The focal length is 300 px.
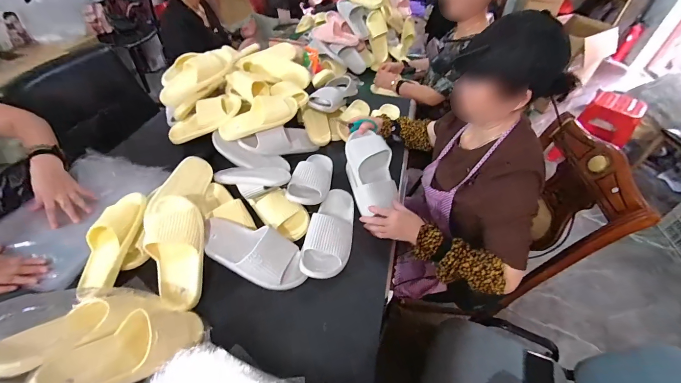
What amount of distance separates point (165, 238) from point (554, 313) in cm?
173.8

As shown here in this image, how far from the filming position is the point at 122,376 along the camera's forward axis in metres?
0.46

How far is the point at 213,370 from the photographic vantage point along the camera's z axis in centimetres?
47.8

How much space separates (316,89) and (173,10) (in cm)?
96.7

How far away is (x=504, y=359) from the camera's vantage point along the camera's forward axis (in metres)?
0.88

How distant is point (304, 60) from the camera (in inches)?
56.11

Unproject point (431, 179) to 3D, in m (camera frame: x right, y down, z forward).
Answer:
(0.278, -0.037, 0.924)

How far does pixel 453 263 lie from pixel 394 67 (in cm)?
118.1

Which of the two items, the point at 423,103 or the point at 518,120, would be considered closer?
the point at 518,120

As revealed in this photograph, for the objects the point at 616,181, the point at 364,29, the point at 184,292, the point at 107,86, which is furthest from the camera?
the point at 364,29

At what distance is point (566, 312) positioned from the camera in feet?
4.80

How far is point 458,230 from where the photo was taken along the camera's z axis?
0.81 meters

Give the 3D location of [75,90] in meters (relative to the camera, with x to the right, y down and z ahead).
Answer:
(-1.100, -0.419, 1.251)

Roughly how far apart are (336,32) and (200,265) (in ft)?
4.75

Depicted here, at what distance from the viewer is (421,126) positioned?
3.460ft

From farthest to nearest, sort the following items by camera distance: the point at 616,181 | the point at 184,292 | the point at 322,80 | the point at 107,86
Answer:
1. the point at 107,86
2. the point at 322,80
3. the point at 616,181
4. the point at 184,292

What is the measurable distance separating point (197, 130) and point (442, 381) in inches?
40.23

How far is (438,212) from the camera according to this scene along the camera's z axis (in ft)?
2.83

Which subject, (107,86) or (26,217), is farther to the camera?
(107,86)

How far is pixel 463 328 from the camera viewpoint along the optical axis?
925mm

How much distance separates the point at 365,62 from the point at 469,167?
1231 mm

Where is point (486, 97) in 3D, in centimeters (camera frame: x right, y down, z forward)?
(32.2, -20.8, 66.5)
